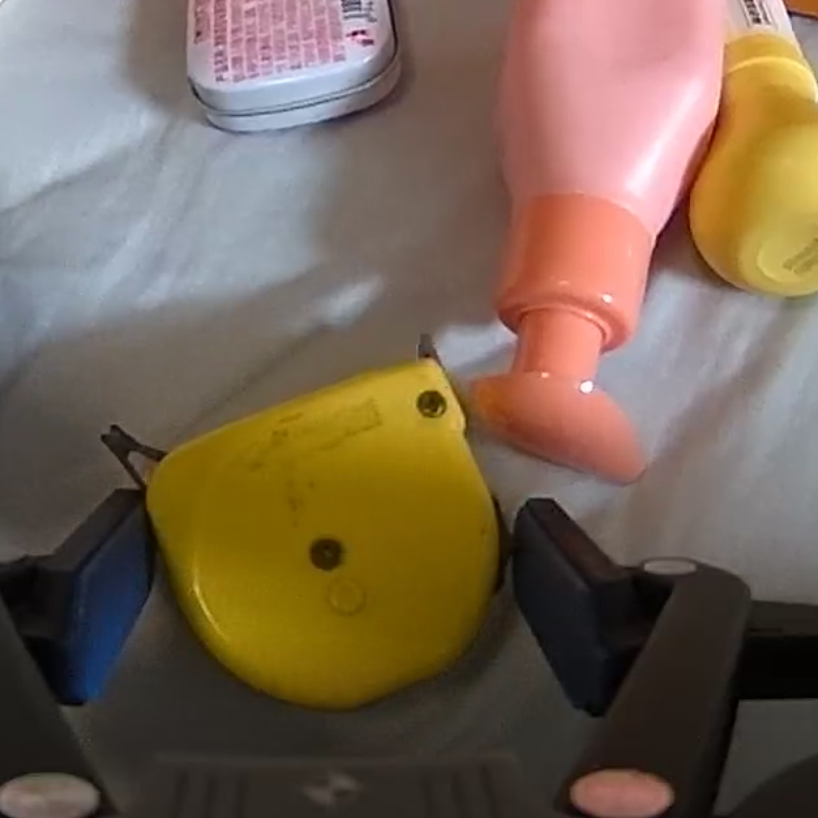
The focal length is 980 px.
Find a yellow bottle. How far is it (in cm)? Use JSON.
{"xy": [786, 176], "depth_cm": 15.7}
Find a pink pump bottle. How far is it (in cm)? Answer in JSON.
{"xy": [603, 163], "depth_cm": 16.3}
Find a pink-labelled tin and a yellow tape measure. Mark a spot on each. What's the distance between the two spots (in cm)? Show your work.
Pink-labelled tin: pixel (296, 20), depth ≈ 20.6 cm
Yellow tape measure: pixel (329, 555), depth ≈ 13.1 cm
Gap in the image plane ≈ 9.5 cm
Depth gap = 20.6 − 13.1 = 7.5 cm
Total distance = √(gap in the image plane² + depth gap²) = √(9.5² + 7.5²) = 12.1 cm
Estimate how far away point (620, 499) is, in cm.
16.7
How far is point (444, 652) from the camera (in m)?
0.13
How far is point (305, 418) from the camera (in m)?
0.14
